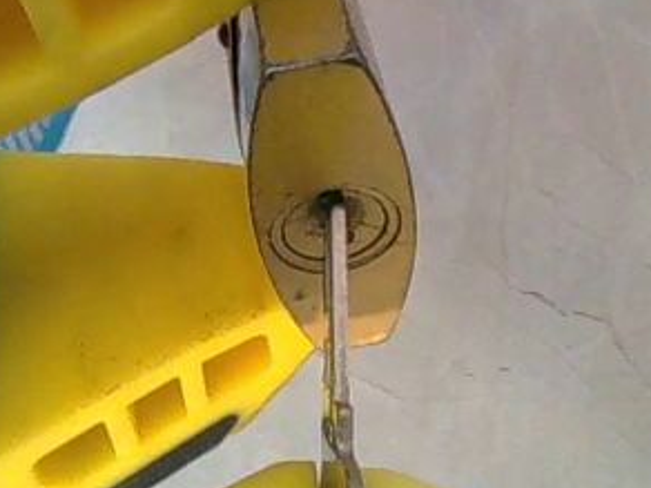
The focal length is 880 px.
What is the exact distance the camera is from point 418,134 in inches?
11.40

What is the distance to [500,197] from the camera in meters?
0.257

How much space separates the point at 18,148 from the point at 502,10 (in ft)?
1.299

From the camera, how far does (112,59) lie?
7.9cm

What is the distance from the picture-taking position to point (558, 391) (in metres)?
0.229

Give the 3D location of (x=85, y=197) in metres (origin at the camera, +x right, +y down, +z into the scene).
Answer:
(-0.035, -0.007, 0.128)

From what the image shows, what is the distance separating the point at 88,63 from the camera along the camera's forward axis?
78mm

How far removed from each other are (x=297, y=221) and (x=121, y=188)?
0.045 m

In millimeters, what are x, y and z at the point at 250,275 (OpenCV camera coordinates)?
(-10, 4, 118)

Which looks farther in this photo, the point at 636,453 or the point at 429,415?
the point at 429,415

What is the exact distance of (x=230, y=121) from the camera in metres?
0.380

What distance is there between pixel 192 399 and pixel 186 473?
0.782 ft

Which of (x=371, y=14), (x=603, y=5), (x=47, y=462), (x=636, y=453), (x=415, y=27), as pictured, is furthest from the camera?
(x=371, y=14)

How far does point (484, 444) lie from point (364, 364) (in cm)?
5.4

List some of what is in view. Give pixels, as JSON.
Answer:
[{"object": "key", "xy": [337, 319]}]

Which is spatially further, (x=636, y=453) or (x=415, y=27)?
(x=415, y=27)

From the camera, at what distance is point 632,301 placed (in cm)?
21.9

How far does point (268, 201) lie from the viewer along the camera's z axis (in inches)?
3.56
